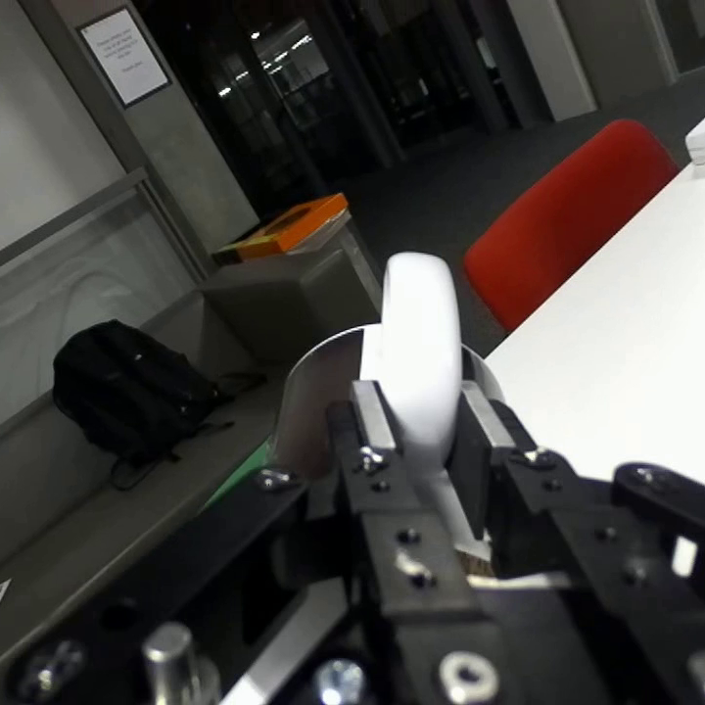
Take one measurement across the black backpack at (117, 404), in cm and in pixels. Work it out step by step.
Real size: about 34.6 cm
Edges: (88, 439), (167, 347)
Apparent size = sqrt((167 - 88)^2 + (439 - 347)^2) = 121 px
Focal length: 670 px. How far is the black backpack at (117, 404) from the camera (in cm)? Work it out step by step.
Distance = focal length * real size / apparent size = 670 * 34.6 / 121 = 191.6 cm
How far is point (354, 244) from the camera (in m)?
2.349
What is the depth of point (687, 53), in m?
3.835
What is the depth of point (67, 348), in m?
1.939
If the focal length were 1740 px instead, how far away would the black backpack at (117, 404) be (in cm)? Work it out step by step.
Distance = focal length * real size / apparent size = 1740 * 34.6 / 121 = 497.6 cm
